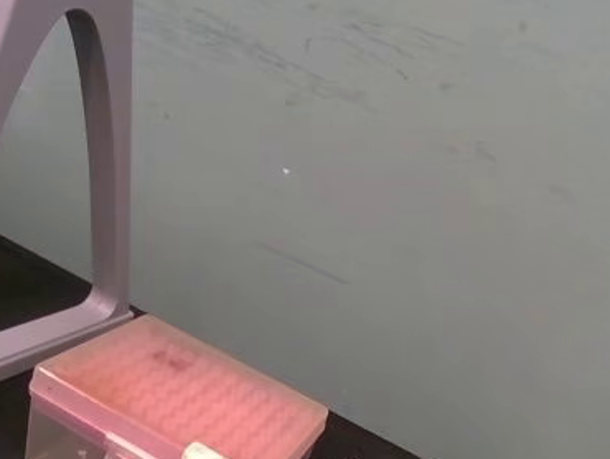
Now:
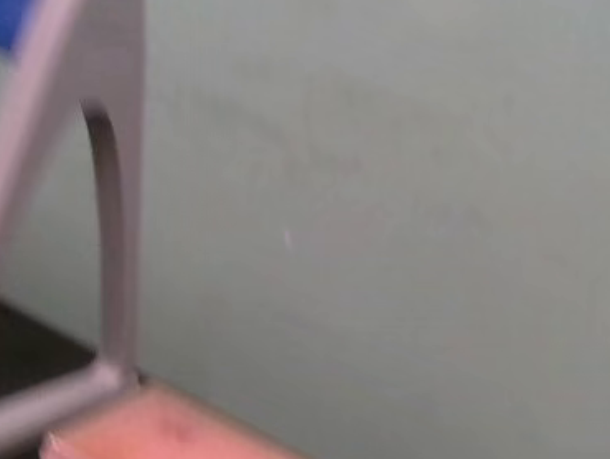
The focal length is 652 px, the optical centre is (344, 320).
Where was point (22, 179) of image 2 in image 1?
[1, 87]
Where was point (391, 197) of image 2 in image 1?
[393, 129]
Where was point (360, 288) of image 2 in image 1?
[359, 224]
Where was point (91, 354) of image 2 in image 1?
[81, 286]
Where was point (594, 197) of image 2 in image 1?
[605, 131]
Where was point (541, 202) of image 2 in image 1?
[550, 136]
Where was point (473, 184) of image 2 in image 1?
[480, 116]
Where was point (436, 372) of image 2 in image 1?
[435, 312]
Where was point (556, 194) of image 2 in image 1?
[566, 127]
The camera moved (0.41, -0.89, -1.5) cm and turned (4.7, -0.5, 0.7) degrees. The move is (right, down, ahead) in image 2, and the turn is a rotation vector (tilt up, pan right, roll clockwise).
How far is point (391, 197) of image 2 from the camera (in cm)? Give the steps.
Match in image 1: (393, 129)
Lens distortion: small
Corrected for the turn = (393, 129) rotated by (-4.7, 0.5, -0.7) degrees = (396, 185)
Parallax in y = 185 - 197 = -12 px
Pixels from centre = 185 - 320 = -135 px
Depth = (focal length · move down - pixels from centre · move ahead) / parallax = (652 · (-0.89) - (-135) · (-1.5)) / (-12) = (-580.28 - 202.5) / (-12) = -782.78 / (-12) = 65.2 cm
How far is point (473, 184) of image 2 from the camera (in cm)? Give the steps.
Match in image 1: (480, 116)
Lens distortion: small
Corrected for the turn = (480, 116) rotated by (-4.7, 0.5, -0.7) degrees = (481, 171)
Parallax in y = 171 - 184 = -13 px
Pixels from centre = 171 - 320 = -149 px
Depth = (focal length · move down - pixels from centre · move ahead) / parallax = (652 · (-0.89) - (-149) · (-1.5)) / (-13) = (-580.28 - 223.5) / (-13) = -803.78 / (-13) = 61.8 cm
